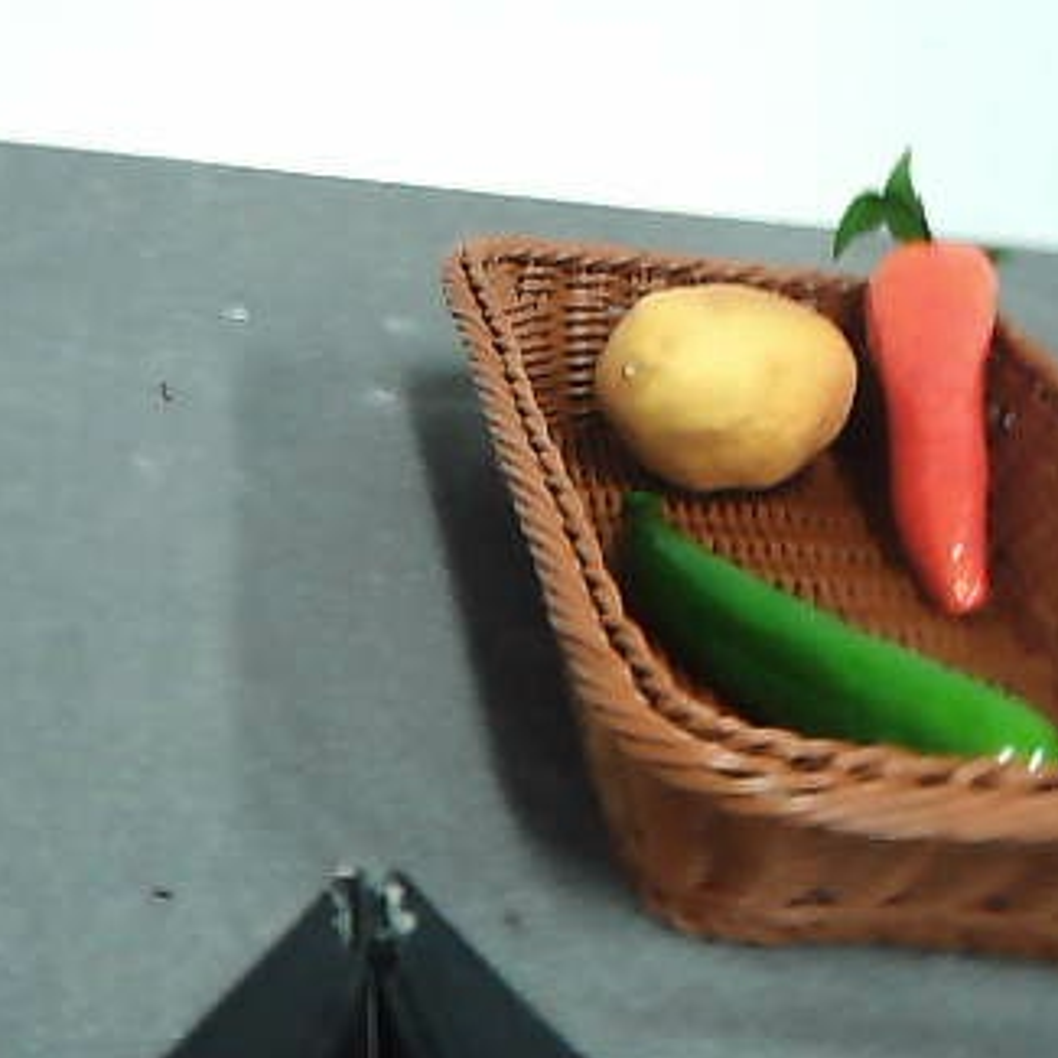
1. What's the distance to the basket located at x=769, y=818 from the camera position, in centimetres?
The depth is 25.9 centimetres.
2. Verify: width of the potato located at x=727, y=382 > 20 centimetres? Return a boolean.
false
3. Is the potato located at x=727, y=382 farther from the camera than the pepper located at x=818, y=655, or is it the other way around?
I'd go with the potato.
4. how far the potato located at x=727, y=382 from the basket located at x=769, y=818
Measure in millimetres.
It's about 200 millimetres.
